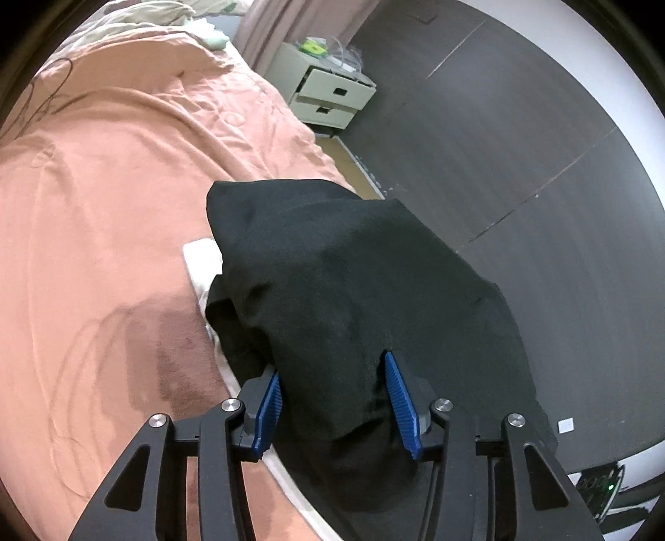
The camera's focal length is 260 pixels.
**Question:** Which object lies further away from the lens, the black knit garment near (333, 300) or the spot at (392, 205)?
**Answer:** spot at (392, 205)

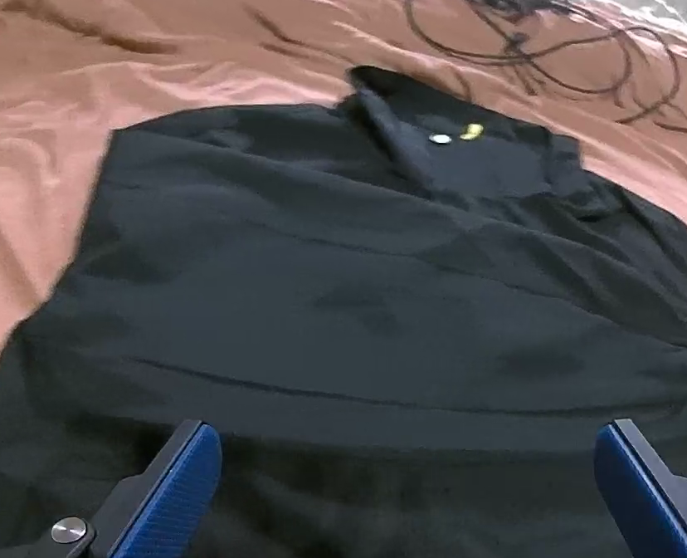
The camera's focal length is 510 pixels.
**Question:** Which object lies further away from the lens, the spot at (262, 89) or the spot at (309, 421)?
**Answer:** spot at (262, 89)

